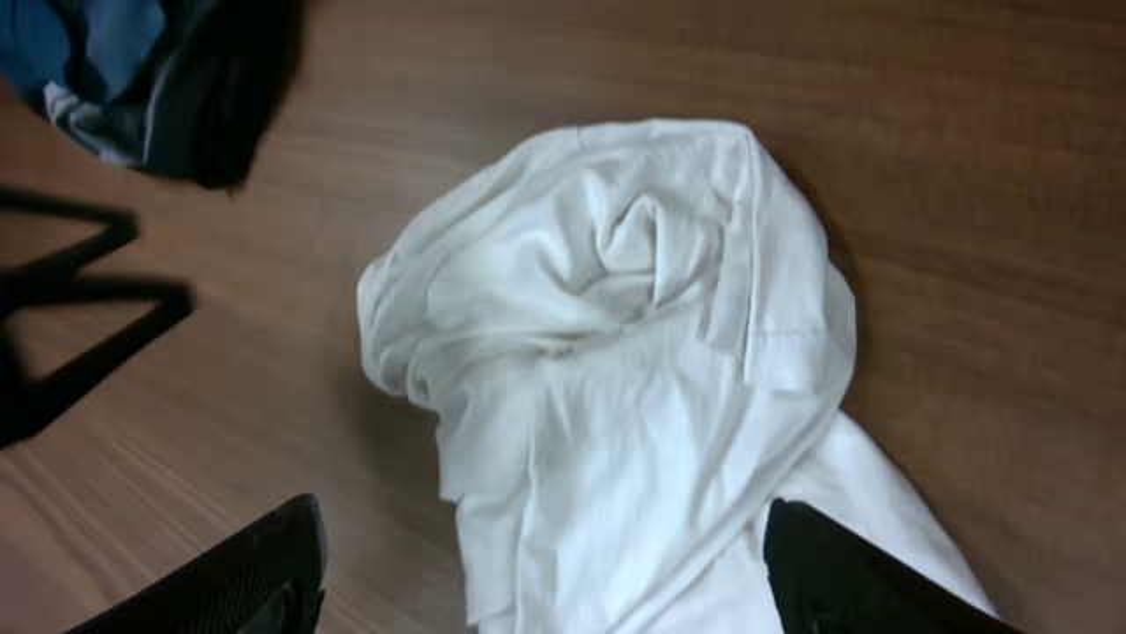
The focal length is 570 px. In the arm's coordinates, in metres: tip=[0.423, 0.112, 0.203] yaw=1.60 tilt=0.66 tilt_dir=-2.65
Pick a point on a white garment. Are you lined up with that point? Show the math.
White garment: pixel (607, 310)
Going straight down, the gripper lands at: (687, 450)
Error right in the image ≈ -0.035 m
Error up in the image ≈ 0.065 m
Image right, in the arm's axes = (cos(yaw), sin(yaw)) = (cos(1.60), sin(1.60)) = (-0.029, 1.000)
Image up, in the arm's axes = (-sin(yaw), cos(yaw)) = (-1.000, -0.029)
Move = error right × image right + error up × image up = -0.035 × (-0.029, 1.000) + 0.065 × (-1.000, -0.029) = (-0.064, -0.037) m
Target = tip + move = (0.423, 0.112) + (-0.064, -0.037) = (0.359, 0.075) m
Distance to move = √((-0.064)² + (-0.037)²) = 0.074 m
Lined up (within 0.02 m)? 0.074 ≥ 0.02, so no
